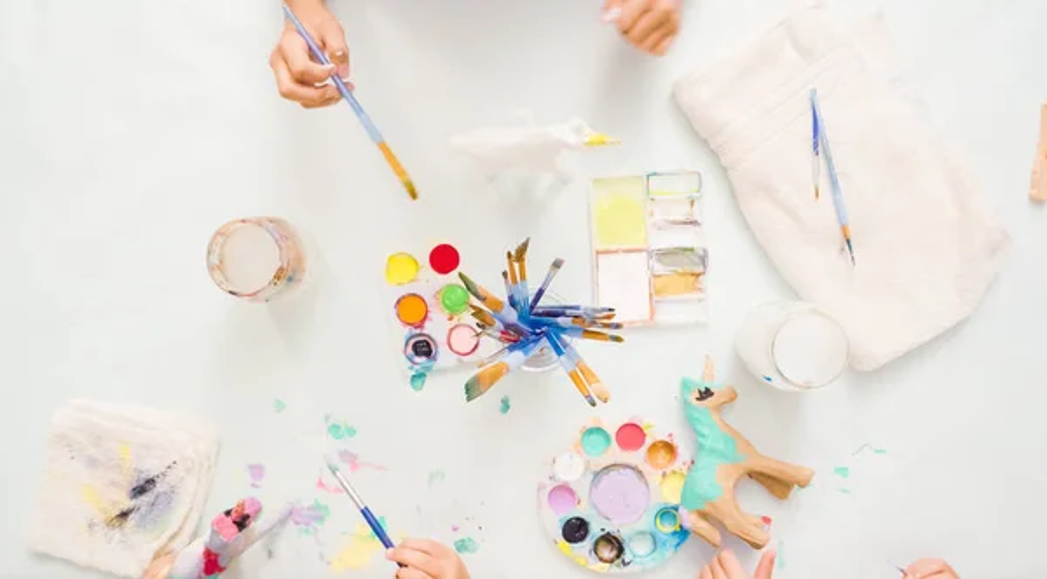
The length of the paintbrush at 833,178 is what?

~15.2 centimetres.

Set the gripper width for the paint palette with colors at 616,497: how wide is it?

~13.3 centimetres.

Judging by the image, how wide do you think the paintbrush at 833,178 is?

~0.8 centimetres.

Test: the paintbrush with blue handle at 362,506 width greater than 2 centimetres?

No.

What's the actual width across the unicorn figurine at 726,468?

~10.8 centimetres.

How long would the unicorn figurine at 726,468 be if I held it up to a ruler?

~16.4 centimetres.

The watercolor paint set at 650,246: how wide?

~9.6 centimetres.

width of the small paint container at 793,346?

~7.3 centimetres.

